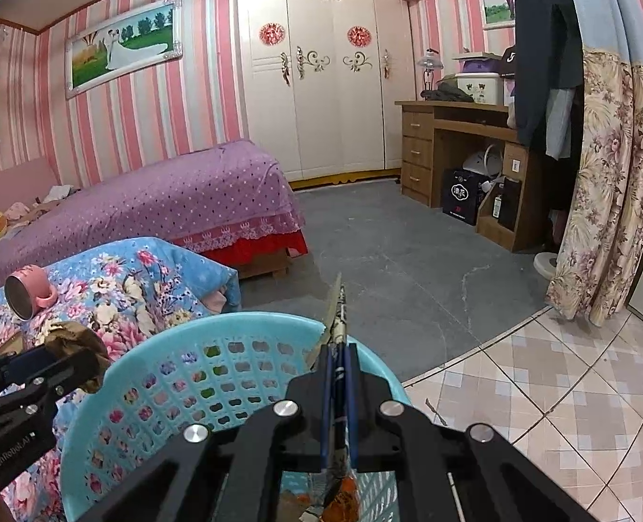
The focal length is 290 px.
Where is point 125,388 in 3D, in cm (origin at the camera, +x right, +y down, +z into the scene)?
(-16.9, 10.5, 18.9)

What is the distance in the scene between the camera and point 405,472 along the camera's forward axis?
5.0cm

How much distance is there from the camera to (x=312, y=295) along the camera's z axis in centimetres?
113.1

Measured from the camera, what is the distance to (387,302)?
1049 mm

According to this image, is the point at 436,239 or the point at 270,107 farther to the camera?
the point at 270,107

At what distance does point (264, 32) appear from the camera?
5.860 feet

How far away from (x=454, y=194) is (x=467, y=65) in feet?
3.155

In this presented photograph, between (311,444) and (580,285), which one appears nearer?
(311,444)

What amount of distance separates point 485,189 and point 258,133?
1727mm

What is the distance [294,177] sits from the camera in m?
2.437

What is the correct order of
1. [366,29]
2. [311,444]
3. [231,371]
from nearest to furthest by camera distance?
[311,444]
[231,371]
[366,29]

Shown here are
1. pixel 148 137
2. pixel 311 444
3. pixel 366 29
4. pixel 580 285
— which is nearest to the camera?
pixel 311 444

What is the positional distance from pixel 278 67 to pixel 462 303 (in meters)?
2.170

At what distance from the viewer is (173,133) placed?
95.81 inches

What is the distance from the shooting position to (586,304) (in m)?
0.699

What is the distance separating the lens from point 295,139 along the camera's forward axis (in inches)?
90.28

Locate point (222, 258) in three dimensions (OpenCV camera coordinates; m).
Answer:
(-0.376, -0.012, 1.067)

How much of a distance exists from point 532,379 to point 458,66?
227.7cm

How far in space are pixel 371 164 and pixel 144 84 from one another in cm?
242.2

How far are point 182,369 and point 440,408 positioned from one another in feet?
2.133

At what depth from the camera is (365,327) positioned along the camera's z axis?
0.940 metres

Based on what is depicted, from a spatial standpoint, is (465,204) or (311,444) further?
(465,204)

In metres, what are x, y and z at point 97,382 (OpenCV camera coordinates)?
(-0.147, 0.075, 0.134)
